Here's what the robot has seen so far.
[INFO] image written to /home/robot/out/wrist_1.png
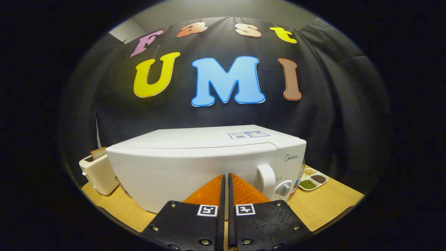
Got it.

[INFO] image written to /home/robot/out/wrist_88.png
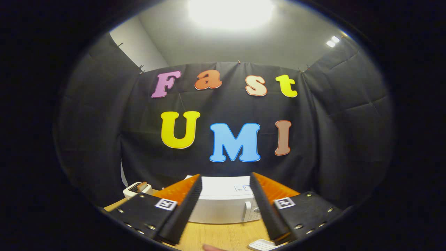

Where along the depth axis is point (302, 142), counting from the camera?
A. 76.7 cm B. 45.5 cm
A
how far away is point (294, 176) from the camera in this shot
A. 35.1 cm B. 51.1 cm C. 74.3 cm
C
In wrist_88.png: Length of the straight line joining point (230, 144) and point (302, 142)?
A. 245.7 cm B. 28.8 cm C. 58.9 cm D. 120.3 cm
C
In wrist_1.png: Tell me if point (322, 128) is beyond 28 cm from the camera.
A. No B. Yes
B
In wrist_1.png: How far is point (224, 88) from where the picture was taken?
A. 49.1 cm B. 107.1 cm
A
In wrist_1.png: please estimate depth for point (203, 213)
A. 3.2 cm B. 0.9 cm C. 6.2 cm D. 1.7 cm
C
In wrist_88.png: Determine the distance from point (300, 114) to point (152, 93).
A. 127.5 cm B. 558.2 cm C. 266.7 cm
A
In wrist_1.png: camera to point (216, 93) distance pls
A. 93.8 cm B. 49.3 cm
B
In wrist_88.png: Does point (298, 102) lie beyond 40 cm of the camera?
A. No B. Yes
B
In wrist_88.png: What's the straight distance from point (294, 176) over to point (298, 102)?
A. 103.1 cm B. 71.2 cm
B
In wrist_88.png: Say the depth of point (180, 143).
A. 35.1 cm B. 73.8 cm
B
